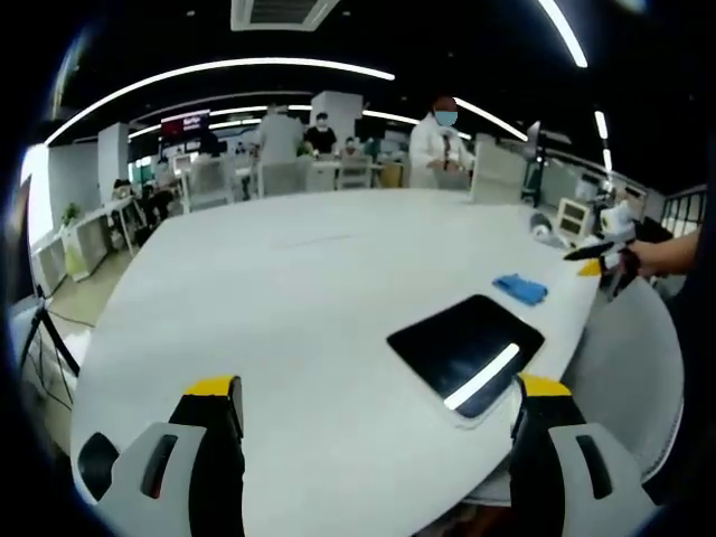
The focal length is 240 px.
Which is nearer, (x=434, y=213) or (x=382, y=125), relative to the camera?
(x=434, y=213)

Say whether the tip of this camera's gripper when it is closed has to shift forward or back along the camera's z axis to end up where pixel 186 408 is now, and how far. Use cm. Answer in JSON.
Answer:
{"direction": "back", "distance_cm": 6.4}

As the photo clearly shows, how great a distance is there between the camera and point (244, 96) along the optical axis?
364.1cm

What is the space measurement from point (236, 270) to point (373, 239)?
359 millimetres

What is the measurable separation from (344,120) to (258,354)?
535.3cm

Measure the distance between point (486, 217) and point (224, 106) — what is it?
18.559 feet

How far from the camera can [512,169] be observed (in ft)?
4.27

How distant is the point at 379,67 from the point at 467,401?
5290mm

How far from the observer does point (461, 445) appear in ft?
0.59

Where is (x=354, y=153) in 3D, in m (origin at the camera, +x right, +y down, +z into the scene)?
(-0.256, -2.009, 3.701)

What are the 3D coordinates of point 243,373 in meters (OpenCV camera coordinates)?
(-0.155, 0.125, 0.244)

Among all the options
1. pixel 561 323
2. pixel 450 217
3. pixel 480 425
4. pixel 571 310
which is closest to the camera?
pixel 480 425

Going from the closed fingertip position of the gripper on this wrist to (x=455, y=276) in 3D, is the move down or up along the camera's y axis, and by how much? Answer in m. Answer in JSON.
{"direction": "up", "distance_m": 0.040}

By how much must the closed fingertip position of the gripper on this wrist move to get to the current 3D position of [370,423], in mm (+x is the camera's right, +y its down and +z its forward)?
(4, 104, 83)

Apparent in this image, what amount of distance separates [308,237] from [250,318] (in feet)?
1.13

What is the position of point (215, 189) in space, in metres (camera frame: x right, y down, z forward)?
(-1.403, -0.749, 1.746)

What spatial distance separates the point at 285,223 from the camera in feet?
2.43

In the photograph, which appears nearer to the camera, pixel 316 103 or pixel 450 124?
pixel 450 124

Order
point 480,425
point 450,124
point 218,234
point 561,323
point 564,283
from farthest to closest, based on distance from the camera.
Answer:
point 450,124
point 218,234
point 564,283
point 561,323
point 480,425

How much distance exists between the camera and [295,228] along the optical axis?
0.70 m

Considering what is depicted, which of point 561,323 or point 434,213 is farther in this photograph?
point 434,213

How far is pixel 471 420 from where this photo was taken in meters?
0.20

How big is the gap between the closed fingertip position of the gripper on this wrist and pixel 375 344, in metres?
0.19

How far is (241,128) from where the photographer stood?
400.8 centimetres

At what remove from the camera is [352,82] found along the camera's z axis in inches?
167.91

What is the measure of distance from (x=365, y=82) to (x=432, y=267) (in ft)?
19.22

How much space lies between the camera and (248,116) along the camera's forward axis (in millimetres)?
3950
